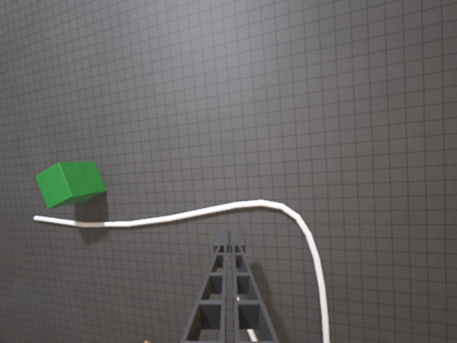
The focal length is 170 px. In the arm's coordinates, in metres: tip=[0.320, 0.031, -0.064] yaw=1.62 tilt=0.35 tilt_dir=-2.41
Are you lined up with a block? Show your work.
Block: pixel (70, 183)
Going straight down, the gripper lands at: (235, 222)
Error right in the picture: about -0.144 m
Error up in the picture: about 0.035 m
Picture right, in the arm's axes = (cos(yaw), sin(yaw)) = (cos(1.62), sin(1.62)) = (-0.049, 0.999)
Picture up, in the arm's axes = (-sin(yaw), cos(yaw)) = (-0.999, -0.049)
Move = error right * picture right + error up * picture up = -0.144 * (-0.049, 0.999) + 0.035 * (-0.999, -0.049) = (-0.028, -0.146) m
Target = tip + move = (0.320, 0.031) + (-0.028, -0.146) = (0.292, -0.115) m
Length of the move = sqrt((-0.028)^2 + (-0.146)^2) = 0.149 m
Lined up (within 0.02 m)? 0.149 >= 0.02, so no
